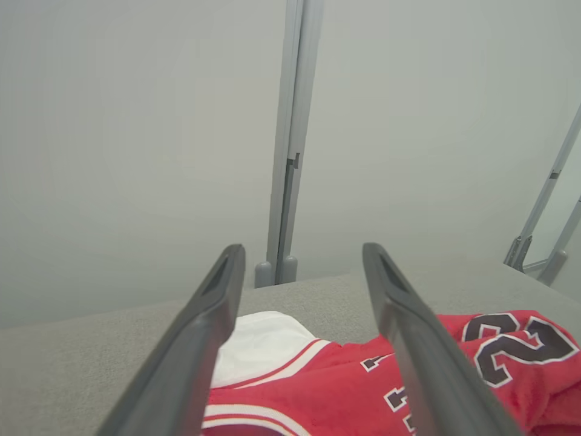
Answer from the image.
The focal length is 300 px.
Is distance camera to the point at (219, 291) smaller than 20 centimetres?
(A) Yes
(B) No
A
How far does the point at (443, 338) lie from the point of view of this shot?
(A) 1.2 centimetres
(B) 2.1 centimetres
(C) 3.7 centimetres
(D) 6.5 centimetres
D
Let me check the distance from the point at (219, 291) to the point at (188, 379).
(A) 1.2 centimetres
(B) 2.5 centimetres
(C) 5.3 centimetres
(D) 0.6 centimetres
B
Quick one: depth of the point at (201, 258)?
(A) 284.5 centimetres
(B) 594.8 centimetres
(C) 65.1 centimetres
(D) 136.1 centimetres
C
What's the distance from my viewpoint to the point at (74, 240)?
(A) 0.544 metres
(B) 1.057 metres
A
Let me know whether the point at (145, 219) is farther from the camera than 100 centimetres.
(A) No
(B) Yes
A
